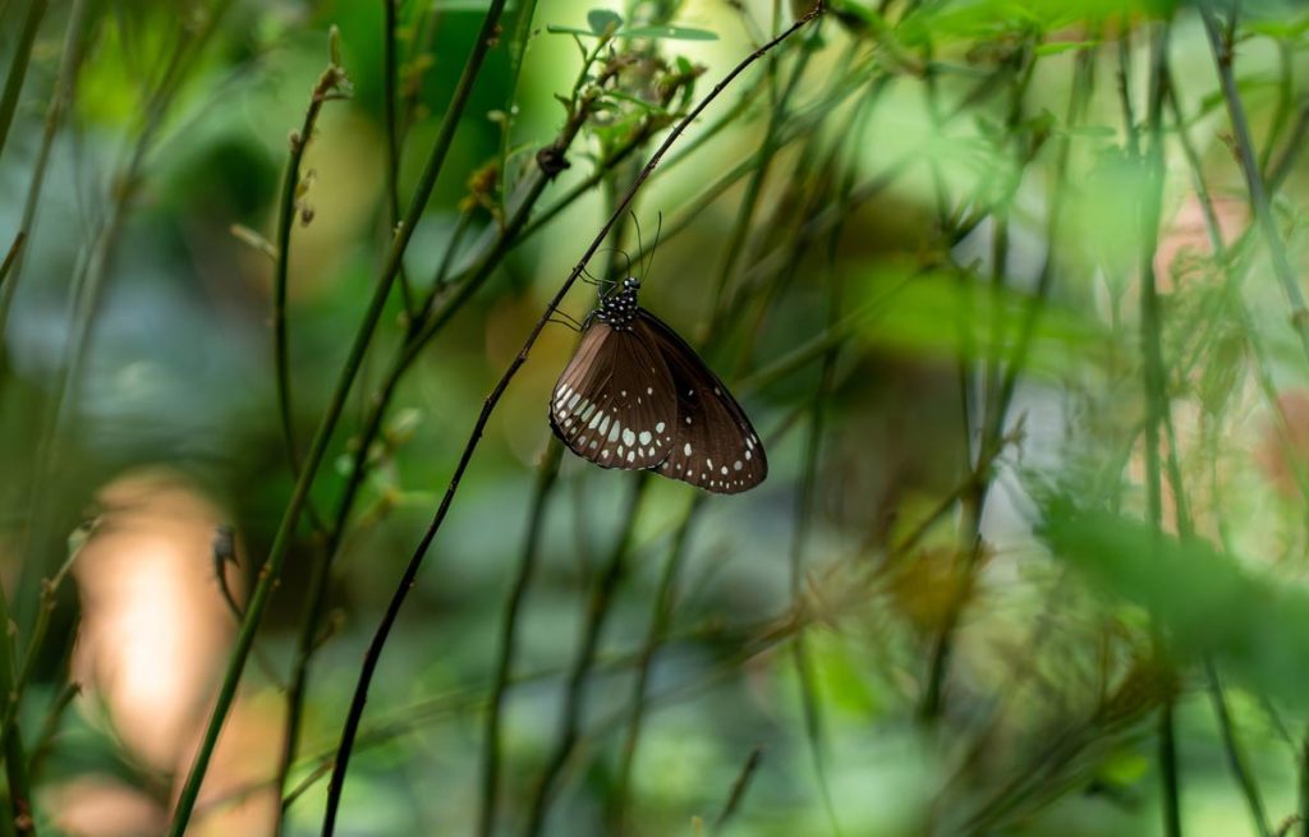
Where along the depth axis is the hanging butterfly on twig at (652, 401), counting from the camera, in centimetres?
=> 41.5
Ranking the green stem at (284, 252) and the green leaf at (977, 322) by distance from the camera, which comes out farther?
=> green leaf
